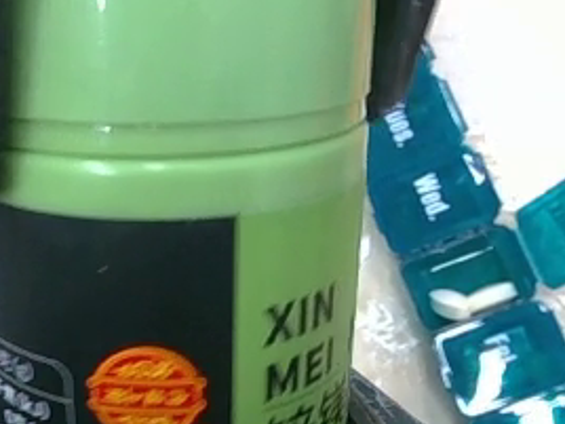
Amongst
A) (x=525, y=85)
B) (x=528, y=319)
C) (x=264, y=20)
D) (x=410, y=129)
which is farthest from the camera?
(x=525, y=85)

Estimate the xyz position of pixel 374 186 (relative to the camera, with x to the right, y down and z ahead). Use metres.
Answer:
(0.031, -0.008, 0.292)

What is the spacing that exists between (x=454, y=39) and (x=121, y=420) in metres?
0.266

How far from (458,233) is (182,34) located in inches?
8.60

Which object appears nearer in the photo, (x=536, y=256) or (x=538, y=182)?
(x=536, y=256)

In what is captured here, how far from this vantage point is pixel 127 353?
0.087 m

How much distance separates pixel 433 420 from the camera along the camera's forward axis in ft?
0.960

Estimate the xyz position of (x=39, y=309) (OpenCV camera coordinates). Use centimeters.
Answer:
(-2.6, 1.0, 8.7)

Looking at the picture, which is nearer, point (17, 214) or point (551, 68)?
point (17, 214)

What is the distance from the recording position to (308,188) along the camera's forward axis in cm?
8.9

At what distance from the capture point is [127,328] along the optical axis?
8.6 centimetres

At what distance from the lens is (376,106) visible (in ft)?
0.363

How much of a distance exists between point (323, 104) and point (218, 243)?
18 mm

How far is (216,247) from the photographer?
0.085 meters

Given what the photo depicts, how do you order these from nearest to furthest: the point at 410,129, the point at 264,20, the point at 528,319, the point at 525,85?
the point at 264,20 < the point at 528,319 < the point at 410,129 < the point at 525,85

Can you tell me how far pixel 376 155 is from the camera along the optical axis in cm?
29.4

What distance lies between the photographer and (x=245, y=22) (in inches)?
3.15

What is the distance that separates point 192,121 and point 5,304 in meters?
0.031

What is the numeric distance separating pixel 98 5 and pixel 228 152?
0.061 feet

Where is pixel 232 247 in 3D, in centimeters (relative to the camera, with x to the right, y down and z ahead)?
(-0.5, 0.4, 8.6)

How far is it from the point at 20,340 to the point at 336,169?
4.0 centimetres

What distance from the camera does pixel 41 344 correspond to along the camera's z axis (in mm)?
89

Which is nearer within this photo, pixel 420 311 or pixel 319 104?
pixel 319 104
